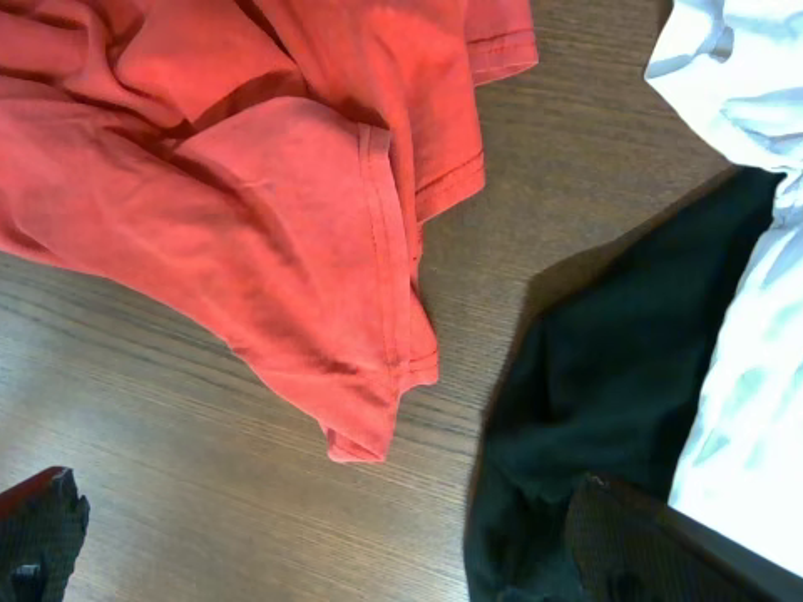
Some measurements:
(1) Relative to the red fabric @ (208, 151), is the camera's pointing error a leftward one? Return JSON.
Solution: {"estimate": "no"}
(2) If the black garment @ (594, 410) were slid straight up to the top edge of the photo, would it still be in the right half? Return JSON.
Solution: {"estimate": "yes"}
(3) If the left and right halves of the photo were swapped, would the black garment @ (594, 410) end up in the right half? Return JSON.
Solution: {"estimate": "no"}
